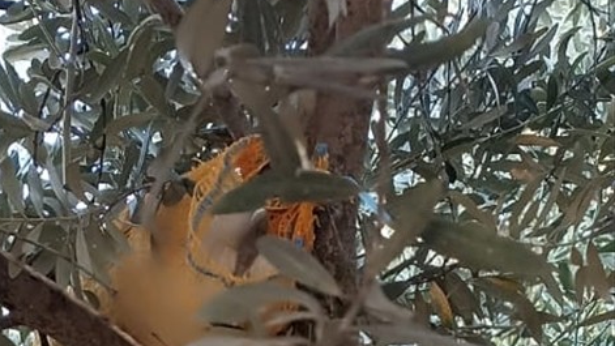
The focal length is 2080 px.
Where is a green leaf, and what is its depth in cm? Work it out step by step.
Location: (483, 250)
Endpoints: (425, 227), (551, 274)
Span in the image = √((551 - 425)² + (274 - 227)²) = 134 px
Actual span ≈ 7.5 cm
Depth = focal length · actual span / span in the image = 2080 · 7.5 / 134 = 116.4 cm
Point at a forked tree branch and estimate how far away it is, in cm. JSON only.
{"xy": [12, 294], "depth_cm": 148.1}
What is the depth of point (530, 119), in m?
1.941
